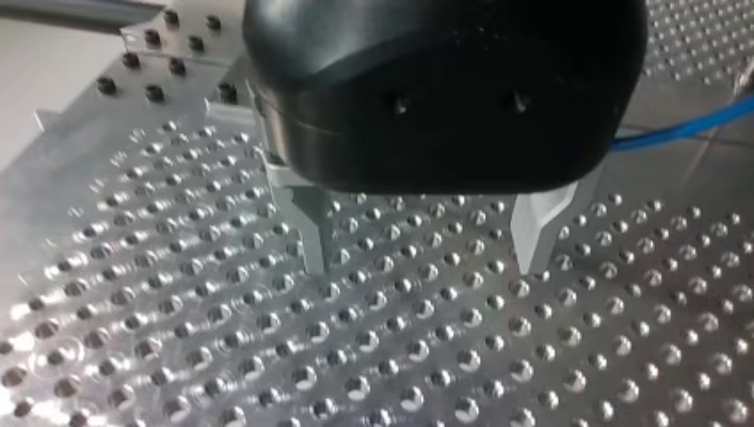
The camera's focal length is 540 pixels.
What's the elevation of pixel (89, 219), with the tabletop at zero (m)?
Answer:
0.000 metres.
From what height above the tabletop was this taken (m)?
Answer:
0.184 metres.
